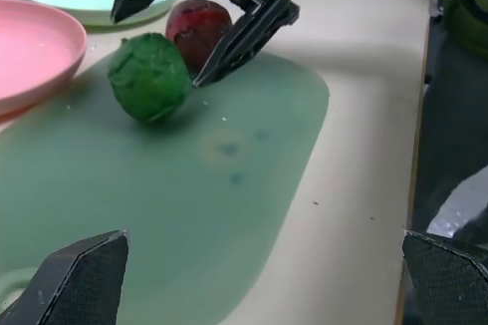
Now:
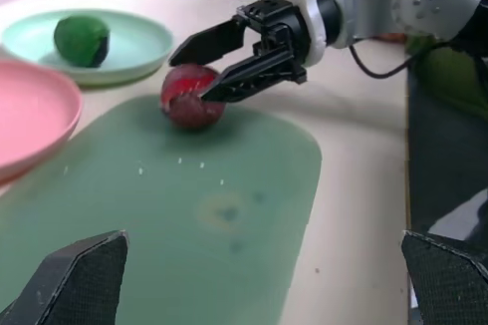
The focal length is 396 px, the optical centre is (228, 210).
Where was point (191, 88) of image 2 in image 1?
[195, 24]
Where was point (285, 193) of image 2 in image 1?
[288, 132]
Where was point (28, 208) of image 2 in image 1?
[29, 141]
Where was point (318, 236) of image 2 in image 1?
[318, 174]
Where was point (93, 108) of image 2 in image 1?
[99, 48]
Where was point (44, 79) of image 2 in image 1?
[49, 19]
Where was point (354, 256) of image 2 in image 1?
[354, 194]
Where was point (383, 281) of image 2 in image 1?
[383, 218]
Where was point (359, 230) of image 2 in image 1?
[362, 169]
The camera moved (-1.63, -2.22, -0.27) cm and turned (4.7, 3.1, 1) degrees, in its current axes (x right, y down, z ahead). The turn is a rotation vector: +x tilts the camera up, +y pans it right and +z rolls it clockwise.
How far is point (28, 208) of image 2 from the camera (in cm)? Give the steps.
In image 1: (29, 141)
Lens distortion: small
Corrected for the turn = (29, 141) rotated by (-4.7, -3.1, -1) degrees = (3, 176)
Parallax in y = 176 − 208 = -32 px
Pixels from centre = 176 − 210 = -34 px
Depth = (focal length × move down − pixels from centre × move ahead) ÷ parallax = (396 × (-2.22) − (-34) × (-0.27)) ÷ (-32) = (-879.12 − 9.18) ÷ (-32) = -888.3 ÷ (-32) = 27.8 cm
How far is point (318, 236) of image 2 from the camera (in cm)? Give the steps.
In image 1: (318, 174)
Lens distortion: small
Corrected for the turn = (318, 174) rotated by (-4.7, -3.1, -1) degrees = (295, 205)
Parallax in y = 205 − 236 = -31 px
Pixels from centre = 205 − 210 = -5 px
Depth = (focal length × move down − pixels from centre × move ahead) ÷ parallax = (396 × (-2.22) − (-5) × (-0.27)) ÷ (-31) = (-879.12 − 1.35) ÷ (-31) = -880.47 ÷ (-31) = 28.4 cm
